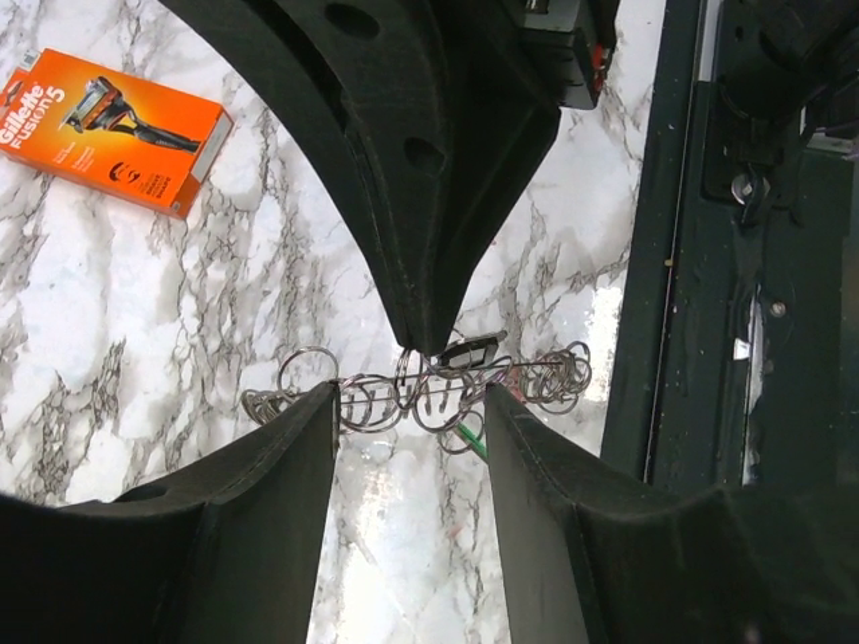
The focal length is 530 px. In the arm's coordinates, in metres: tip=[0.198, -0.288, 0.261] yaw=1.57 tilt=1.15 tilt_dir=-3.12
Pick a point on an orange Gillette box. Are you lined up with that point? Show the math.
Orange Gillette box: pixel (129, 137)
Spot straight below the gripper: (442, 444)
Error right in the image ≈ -0.255 m
Error up in the image ≈ 0.248 m
Image right, in the arm's axes = (cos(yaw), sin(yaw)) = (cos(1.57), sin(1.57)) = (0.001, 1.000)
Image up, in the arm's axes = (-sin(yaw), cos(yaw)) = (-1.000, 0.001)
Move = error right × image right + error up × image up = -0.255 × (0.001, 1.000) + 0.248 × (-1.000, 0.001) = (-0.248, -0.255) m
Goal = tip + move = (0.198, -0.288) + (-0.248, -0.255) = (-0.050, -0.543) m
Distance to move = √((-0.248)² + (-0.255)²) = 0.356 m
Lined up (within 0.02 m)? 0.356 ≥ 0.02, so no
